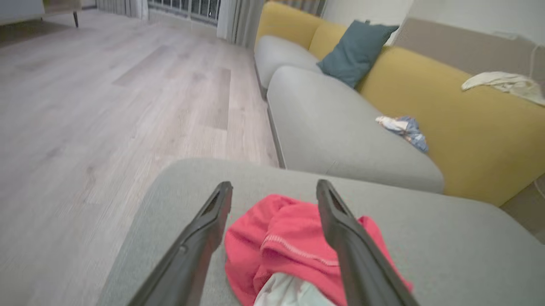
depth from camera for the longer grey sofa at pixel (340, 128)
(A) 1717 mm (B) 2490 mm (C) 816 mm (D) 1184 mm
(C)

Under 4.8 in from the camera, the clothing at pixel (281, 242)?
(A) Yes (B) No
(B)

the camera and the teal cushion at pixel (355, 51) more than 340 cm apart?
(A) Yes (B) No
(B)

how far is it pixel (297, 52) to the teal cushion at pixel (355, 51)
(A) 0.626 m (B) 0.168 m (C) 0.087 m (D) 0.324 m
(A)

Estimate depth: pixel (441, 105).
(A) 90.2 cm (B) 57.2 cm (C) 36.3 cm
(A)

